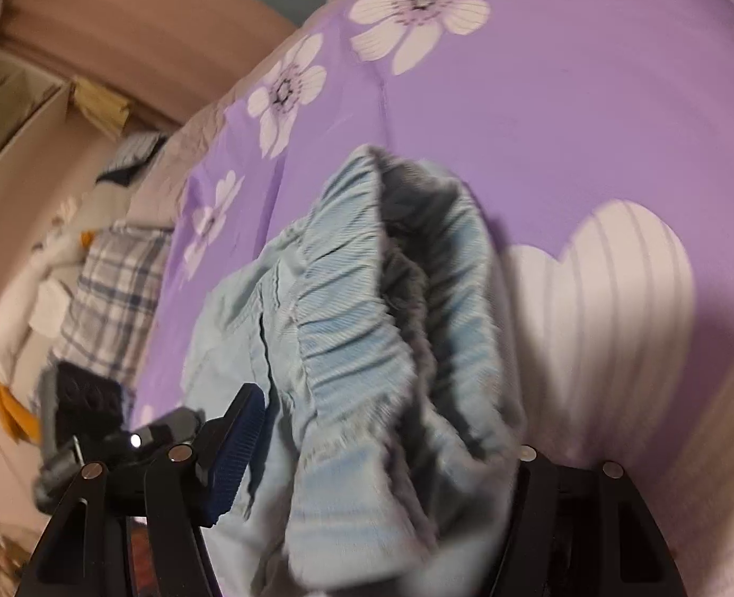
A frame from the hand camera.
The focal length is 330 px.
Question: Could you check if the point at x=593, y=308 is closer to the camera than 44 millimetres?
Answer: no

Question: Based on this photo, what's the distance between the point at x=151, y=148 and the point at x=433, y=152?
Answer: ~1419 millimetres

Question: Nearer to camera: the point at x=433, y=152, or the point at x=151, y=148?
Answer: the point at x=433, y=152

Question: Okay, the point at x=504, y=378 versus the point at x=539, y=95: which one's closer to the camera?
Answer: the point at x=504, y=378

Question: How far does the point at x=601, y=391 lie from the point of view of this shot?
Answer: ~71 millimetres

